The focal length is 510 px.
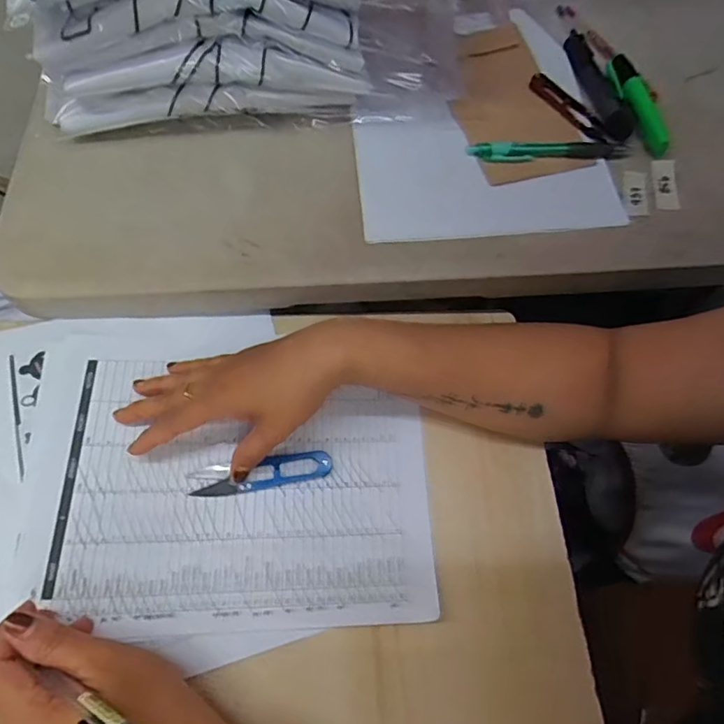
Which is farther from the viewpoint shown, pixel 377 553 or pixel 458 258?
pixel 458 258

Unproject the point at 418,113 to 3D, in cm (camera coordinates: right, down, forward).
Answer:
(5.1, -22.3, 46.1)

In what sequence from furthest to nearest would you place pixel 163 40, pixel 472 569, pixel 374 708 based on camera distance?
1. pixel 163 40
2. pixel 472 569
3. pixel 374 708

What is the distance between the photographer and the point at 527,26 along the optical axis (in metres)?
0.53

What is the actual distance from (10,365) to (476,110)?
1.466 feet

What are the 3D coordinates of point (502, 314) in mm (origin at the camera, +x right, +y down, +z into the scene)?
(123, -41, 451)

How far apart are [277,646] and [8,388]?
0.893 feet

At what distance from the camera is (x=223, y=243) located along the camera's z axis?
1.361 ft

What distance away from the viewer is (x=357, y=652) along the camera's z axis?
338 mm

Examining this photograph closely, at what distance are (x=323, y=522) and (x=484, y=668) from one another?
0.14 meters

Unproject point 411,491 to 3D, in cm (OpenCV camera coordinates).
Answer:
(3.7, 9.7, 38.2)

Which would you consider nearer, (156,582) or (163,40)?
(156,582)

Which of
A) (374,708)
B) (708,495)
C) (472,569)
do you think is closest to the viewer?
(374,708)

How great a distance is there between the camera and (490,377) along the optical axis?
1.179ft

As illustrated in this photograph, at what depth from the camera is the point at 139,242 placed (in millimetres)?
415

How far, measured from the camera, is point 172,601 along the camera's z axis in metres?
0.34

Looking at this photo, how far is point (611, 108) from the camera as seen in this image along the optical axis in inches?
18.34

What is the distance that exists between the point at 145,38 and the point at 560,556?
0.51m

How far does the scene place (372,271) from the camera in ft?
1.31

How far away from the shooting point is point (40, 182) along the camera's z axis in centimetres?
43.3

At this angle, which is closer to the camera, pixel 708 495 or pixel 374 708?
pixel 374 708

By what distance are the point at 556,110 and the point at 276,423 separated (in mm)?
387

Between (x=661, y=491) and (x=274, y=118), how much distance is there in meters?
0.59
